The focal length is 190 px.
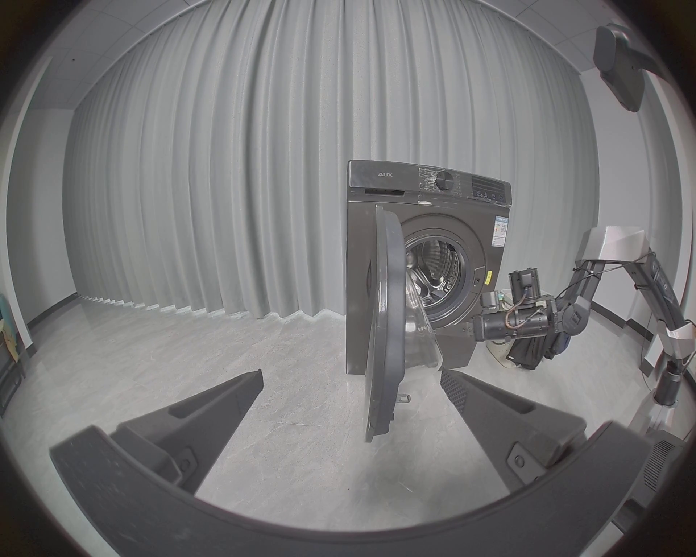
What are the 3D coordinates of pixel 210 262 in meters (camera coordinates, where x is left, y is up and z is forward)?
(0.932, 0.104, 1.111)

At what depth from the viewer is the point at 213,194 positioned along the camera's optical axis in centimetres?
94.6

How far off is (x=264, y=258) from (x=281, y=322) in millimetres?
430

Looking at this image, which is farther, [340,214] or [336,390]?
[340,214]

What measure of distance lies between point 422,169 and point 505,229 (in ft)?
1.26

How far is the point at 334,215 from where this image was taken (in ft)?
3.42

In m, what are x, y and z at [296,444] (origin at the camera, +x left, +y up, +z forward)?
(0.168, -0.549, 0.484)

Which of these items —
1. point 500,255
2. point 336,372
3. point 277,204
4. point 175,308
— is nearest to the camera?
point 500,255

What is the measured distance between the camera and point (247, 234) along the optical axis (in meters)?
1.03

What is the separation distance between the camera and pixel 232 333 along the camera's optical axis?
3.417 ft

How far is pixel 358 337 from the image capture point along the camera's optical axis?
2.299 feet

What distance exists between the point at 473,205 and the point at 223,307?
62.57 inches

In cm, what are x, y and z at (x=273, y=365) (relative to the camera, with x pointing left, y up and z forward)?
(35.5, -42.3, 82.6)

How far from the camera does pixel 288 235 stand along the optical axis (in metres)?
1.11

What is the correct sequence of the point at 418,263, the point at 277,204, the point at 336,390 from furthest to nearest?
1. the point at 277,204
2. the point at 418,263
3. the point at 336,390

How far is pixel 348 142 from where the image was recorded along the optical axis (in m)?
0.92

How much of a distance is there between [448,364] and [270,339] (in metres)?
0.95

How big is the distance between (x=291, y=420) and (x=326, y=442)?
0.15m

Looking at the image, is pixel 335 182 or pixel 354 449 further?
pixel 335 182

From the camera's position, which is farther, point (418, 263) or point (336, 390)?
point (418, 263)

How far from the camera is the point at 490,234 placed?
1.836 feet

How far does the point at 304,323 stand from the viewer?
1197mm

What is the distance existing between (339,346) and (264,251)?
723 mm
